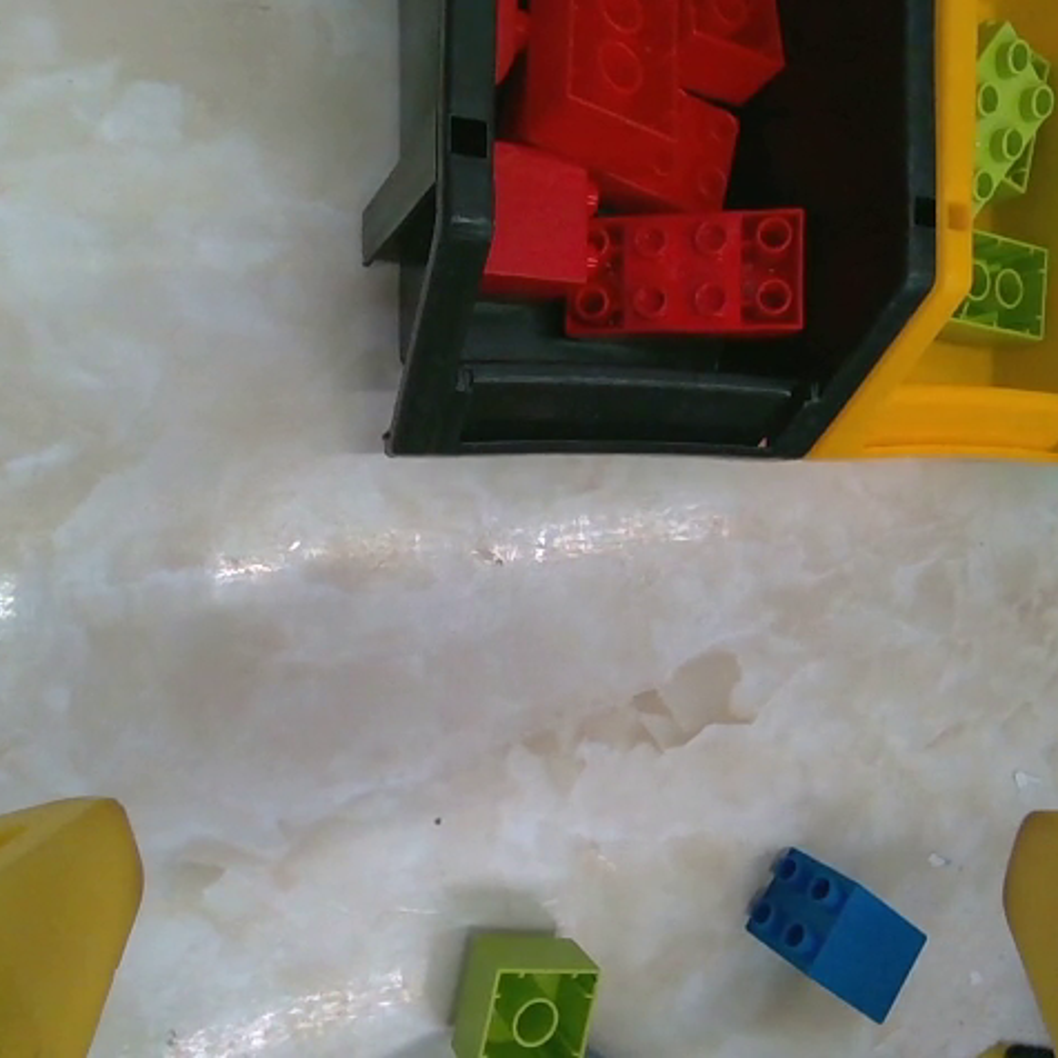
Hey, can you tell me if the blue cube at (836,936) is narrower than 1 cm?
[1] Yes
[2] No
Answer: 2
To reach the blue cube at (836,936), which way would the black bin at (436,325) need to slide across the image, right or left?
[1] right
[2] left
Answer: 1
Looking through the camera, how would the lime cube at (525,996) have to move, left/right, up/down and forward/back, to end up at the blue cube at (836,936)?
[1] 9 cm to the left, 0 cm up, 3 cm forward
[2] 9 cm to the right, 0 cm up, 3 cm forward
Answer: 2
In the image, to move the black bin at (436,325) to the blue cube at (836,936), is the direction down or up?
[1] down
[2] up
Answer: 1
